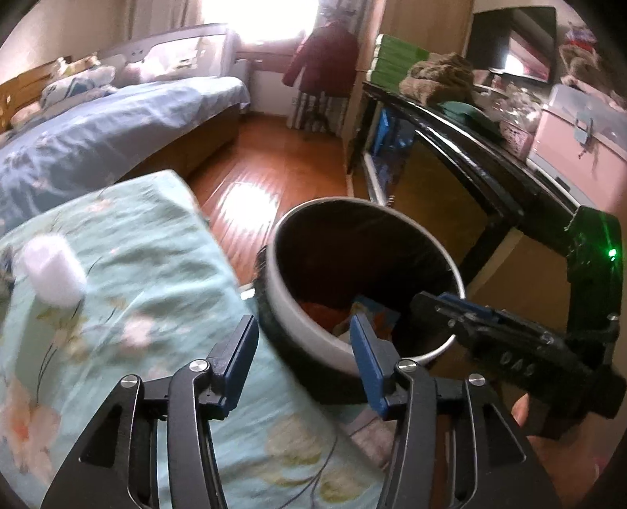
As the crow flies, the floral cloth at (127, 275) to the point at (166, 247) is 51 mm.
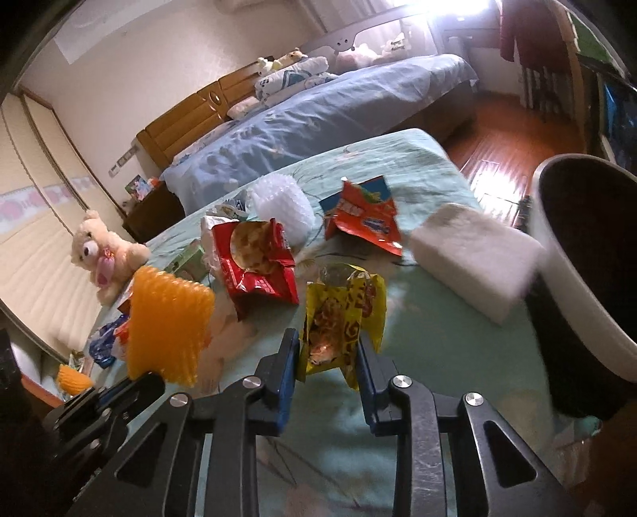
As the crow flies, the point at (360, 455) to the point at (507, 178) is 1220 mm.
